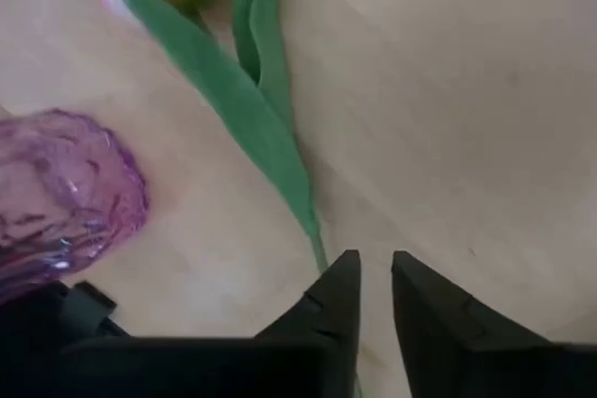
Operator: If the image were spun a whole turn in its own plane, would the pink bloom at [55, 199] lie to the right or left of the thin green stem at [317, 245]?
1) left
2) right
Robot: 1
Operator: In a horizontally flipped copy of this image, which side of the pink bloom at [55, 199] would the thin green stem at [317, 245] be on, left or right?
1) left
2) right
Robot: 1
